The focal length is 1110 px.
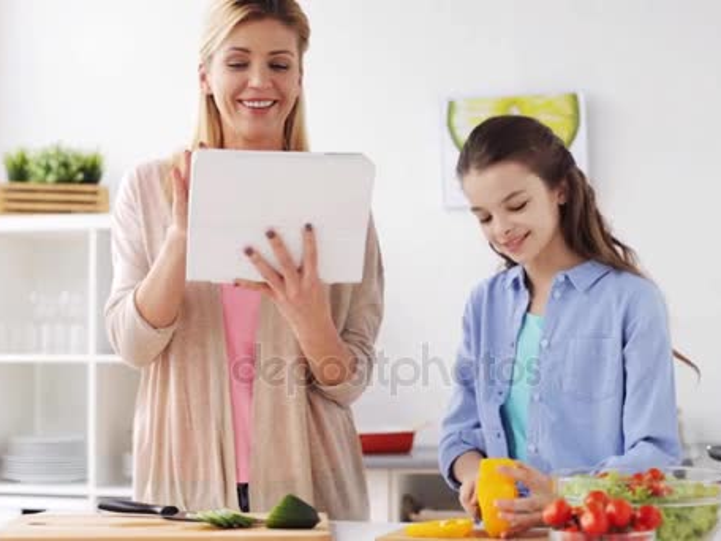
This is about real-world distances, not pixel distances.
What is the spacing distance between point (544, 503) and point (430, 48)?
2.63 metres

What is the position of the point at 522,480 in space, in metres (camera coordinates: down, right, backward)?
(0.27, 0.21, -1.44)

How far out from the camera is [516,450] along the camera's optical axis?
1778 mm

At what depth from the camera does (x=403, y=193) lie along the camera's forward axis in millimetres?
3835

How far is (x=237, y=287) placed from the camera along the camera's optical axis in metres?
1.83

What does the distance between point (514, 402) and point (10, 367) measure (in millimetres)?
2601

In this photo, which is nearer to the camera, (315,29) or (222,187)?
(222,187)

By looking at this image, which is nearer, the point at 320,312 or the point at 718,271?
the point at 320,312

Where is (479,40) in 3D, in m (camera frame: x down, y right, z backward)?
(-0.79, 0.41, -3.80)

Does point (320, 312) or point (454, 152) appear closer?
point (320, 312)

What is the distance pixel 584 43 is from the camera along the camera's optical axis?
3.72 metres

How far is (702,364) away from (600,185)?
26.6 inches

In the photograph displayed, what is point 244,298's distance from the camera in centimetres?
184

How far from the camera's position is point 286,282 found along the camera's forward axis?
1.68 metres

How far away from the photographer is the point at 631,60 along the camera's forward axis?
12.1ft

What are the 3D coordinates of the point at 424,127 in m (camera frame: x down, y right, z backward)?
(-0.49, 0.22, -3.84)

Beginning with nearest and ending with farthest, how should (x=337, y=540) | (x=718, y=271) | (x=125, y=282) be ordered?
(x=337, y=540), (x=125, y=282), (x=718, y=271)

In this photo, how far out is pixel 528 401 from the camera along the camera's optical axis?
175 cm

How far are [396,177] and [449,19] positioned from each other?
1.89 ft

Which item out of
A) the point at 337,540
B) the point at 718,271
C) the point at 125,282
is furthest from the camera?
the point at 718,271

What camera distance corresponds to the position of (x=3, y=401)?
3881mm

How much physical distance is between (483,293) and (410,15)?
7.14 ft

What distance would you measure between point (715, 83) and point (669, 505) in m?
2.74
